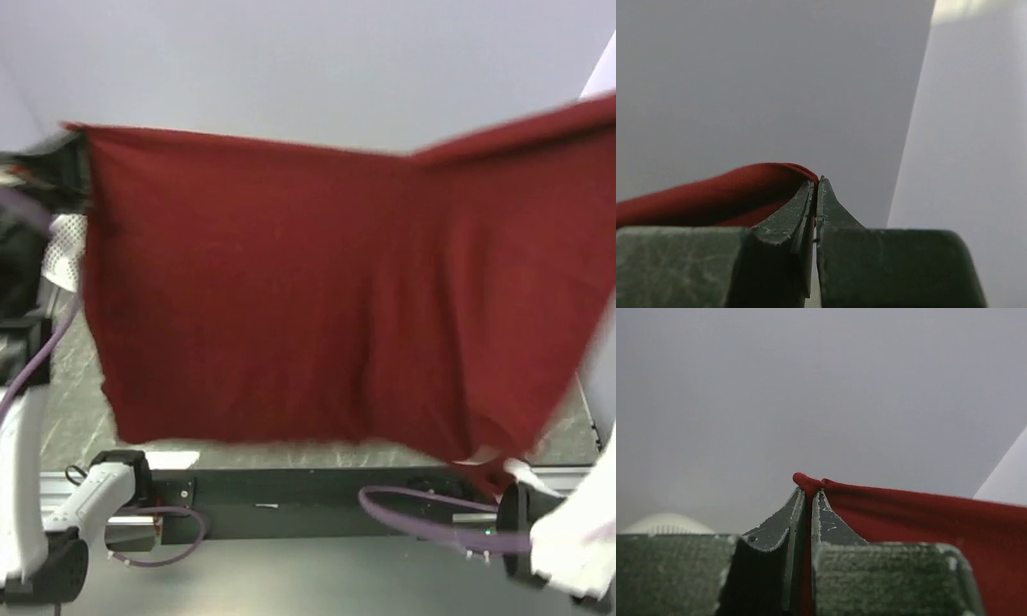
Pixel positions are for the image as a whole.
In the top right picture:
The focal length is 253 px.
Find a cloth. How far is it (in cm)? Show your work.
Pixel: (712, 196)
Opposite edges: (648, 224), (816, 177)
Apparent size = √((816 - 648)² + (224 - 177)²) = 174 px
Actual size ≈ 10.1 cm
Depth = focal length · actual size / apparent size = 253 · 10.1 / 174 = 14.7 cm
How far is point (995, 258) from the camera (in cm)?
44.1
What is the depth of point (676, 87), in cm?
64.1
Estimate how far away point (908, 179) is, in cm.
73.3
